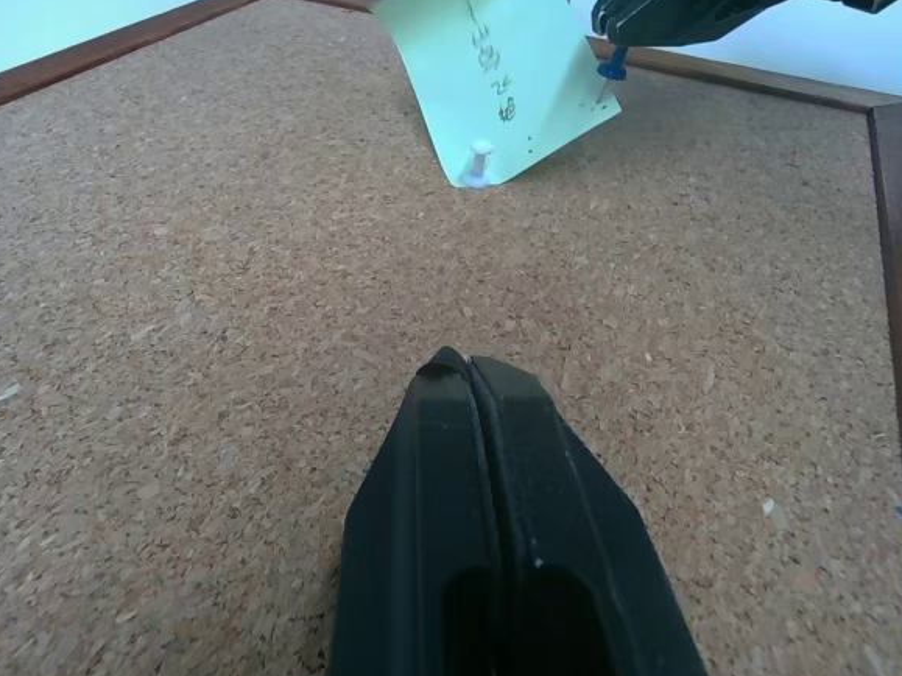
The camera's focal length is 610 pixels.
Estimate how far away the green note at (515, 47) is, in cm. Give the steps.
Real size ≈ 5.0 cm
Endpoints: (417, 94), (575, 20)
Size in the image = √((575 - 417)² + (94 - 20)²) = 174 px
Distance = focal length · real size / size in the image = 610 · 5.0 / 174 = 17.5 cm
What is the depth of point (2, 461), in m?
0.101
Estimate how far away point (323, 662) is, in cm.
8.1
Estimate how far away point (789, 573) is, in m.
0.092
